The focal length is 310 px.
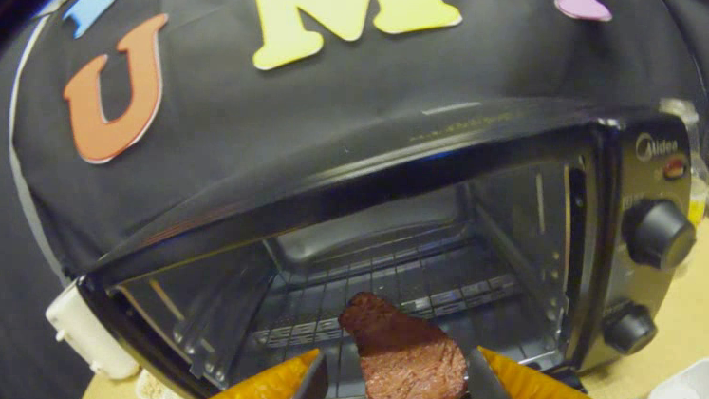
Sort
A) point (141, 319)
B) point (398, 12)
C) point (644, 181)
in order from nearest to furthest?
1. point (644, 181)
2. point (141, 319)
3. point (398, 12)

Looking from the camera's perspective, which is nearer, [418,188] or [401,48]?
[418,188]

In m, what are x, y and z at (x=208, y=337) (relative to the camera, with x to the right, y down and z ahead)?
(-0.109, 0.106, 0.179)

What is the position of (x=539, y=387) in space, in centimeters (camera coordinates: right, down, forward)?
(7.1, 8.2, 8.1)

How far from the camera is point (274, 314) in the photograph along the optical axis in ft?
0.867

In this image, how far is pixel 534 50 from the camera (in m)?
0.412

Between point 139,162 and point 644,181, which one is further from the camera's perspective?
point 139,162

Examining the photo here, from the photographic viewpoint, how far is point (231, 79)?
1.475ft

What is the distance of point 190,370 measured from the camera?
0.475ft

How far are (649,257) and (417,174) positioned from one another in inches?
4.55

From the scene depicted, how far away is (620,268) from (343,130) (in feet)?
1.437

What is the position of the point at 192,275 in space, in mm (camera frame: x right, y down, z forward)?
(-119, 57, 190)

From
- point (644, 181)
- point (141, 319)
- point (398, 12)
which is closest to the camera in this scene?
point (644, 181)

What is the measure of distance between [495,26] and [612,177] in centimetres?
49.3

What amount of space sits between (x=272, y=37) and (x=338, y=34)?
0.112m

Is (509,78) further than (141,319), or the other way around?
(509,78)

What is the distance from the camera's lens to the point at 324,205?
98mm

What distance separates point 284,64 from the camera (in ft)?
1.492

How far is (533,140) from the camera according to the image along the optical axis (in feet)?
0.278

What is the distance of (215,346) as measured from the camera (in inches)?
7.16

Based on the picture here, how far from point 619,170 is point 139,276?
223 millimetres

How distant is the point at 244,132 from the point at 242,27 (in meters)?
0.230

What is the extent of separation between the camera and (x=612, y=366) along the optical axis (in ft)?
0.434
